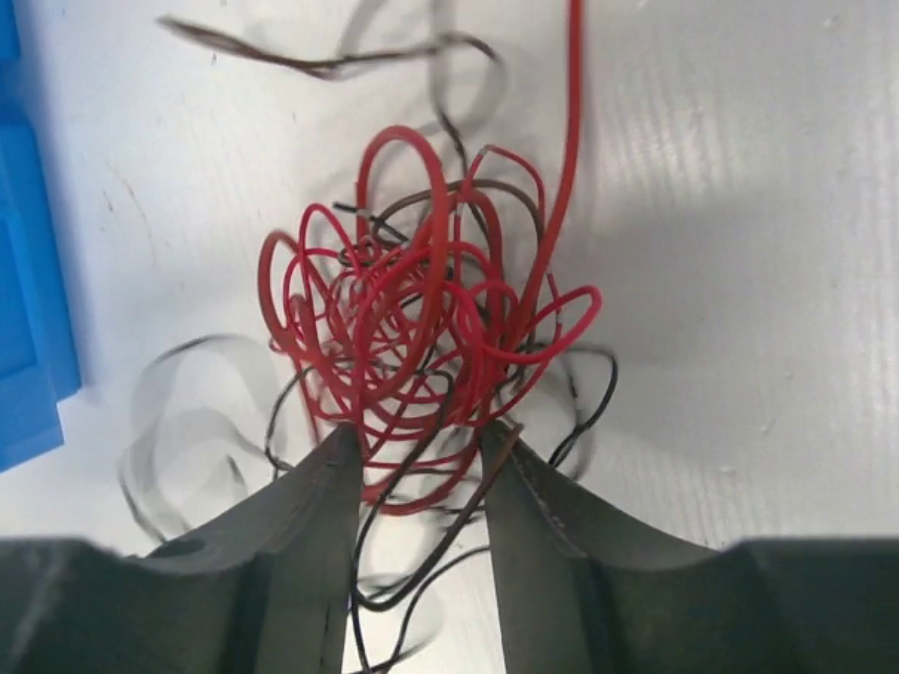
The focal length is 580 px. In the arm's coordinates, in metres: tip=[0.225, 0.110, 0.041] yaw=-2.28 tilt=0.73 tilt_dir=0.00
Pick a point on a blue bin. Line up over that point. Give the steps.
Blue bin: pixel (14, 360)
Going straight down, the gripper lands at: (446, 412)
Offset right in the picture ≈ -0.199 m
Offset up in the picture ≈ -0.014 m (measured in the arm's xy plane; from this camera angle, the point appears above the landing spot)
Picture right, in the arm's axes = (cos(yaw), sin(yaw)) = (cos(-2.28), sin(-2.28)) = (-0.651, -0.759)
Picture up, in the arm's axes = (-sin(yaw), cos(yaw)) = (0.759, -0.651)
Move = offset right × picture right + offset up × picture up = -0.199 × (-0.651, -0.759) + (-0.014) × (0.759, -0.651) = (0.119, 0.160) m
New position = tip + move = (0.225, 0.110) + (0.119, 0.160) = (0.344, 0.270) m
Distance to move = √(0.119² + 0.160²) = 0.199 m
Lined up before the move (within 0.02 m)? 0.199 ≥ 0.02, so no
